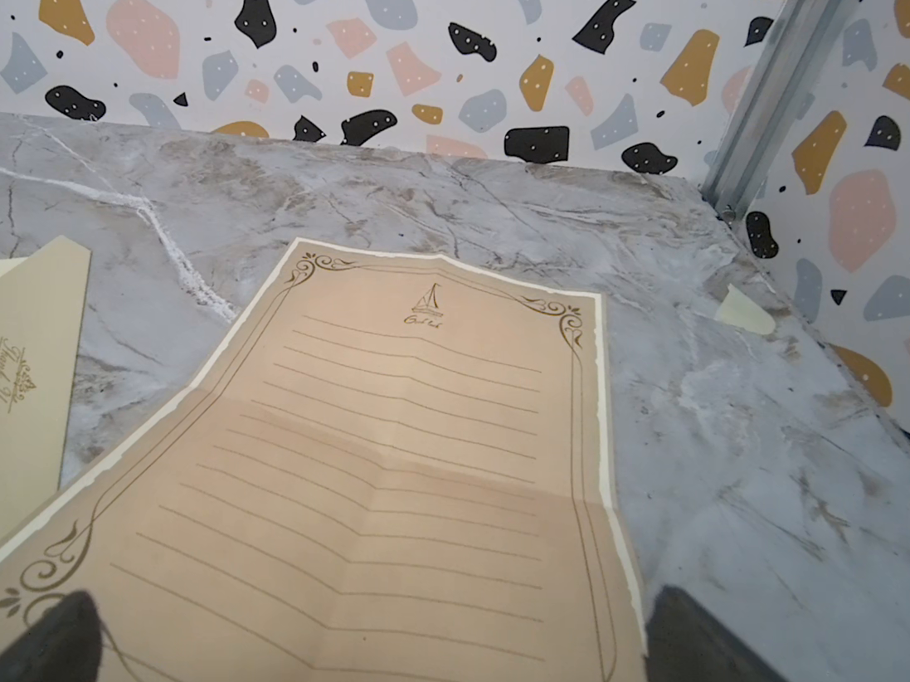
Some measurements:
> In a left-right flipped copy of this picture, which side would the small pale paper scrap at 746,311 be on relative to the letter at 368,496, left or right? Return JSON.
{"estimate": "left"}
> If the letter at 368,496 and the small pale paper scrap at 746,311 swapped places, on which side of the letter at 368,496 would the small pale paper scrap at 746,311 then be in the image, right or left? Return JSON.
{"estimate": "left"}
